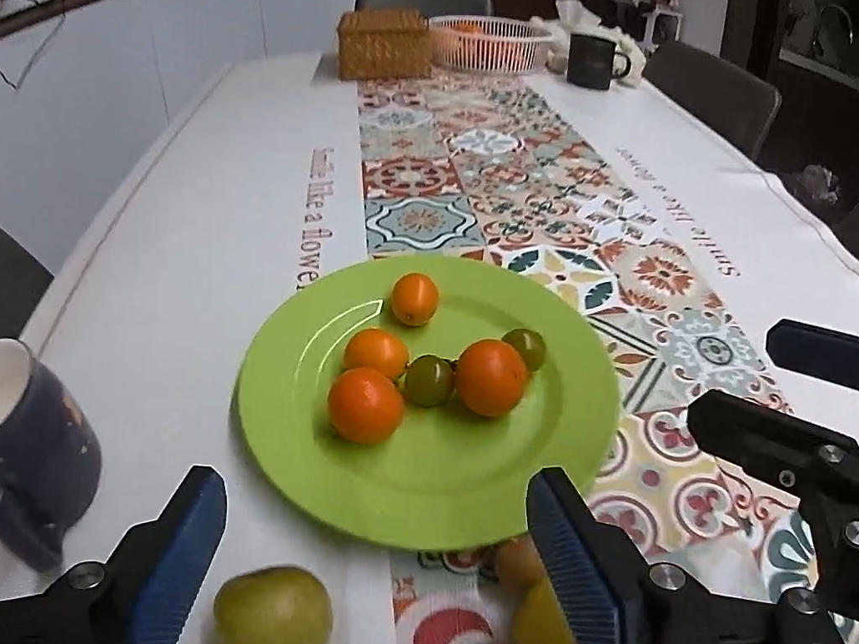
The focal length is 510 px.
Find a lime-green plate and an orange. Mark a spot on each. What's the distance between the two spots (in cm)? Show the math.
Lime-green plate: at (444, 484), depth: about 25.0 cm
Orange: at (365, 409), depth: about 25.1 cm
Difference in the image plane: about 5.5 cm
Depth difference = 25.1 - 25.0 = 0.1 cm
Distance = sqrt(difference in the image plane^2 + depth difference^2) = sqrt(5.5^2 + 0.1^2) = 5.5 cm
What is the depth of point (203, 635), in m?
0.201
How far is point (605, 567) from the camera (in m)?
0.078
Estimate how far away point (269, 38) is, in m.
1.625
